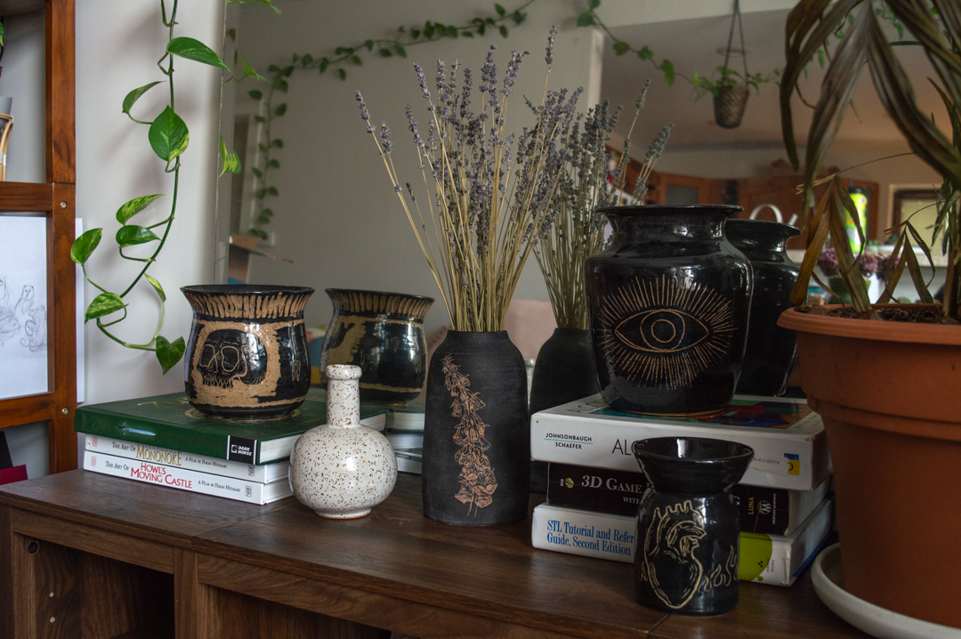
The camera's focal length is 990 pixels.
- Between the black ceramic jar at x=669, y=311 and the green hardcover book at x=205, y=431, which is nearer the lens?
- The black ceramic jar.
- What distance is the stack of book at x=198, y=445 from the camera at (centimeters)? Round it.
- 121 centimeters.
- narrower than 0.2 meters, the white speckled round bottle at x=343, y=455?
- Yes.
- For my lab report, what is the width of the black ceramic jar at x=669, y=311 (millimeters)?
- 221 millimeters.
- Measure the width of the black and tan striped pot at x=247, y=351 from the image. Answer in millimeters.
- 169 millimeters.
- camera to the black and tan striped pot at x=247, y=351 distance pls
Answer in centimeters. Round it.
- 124 centimeters.
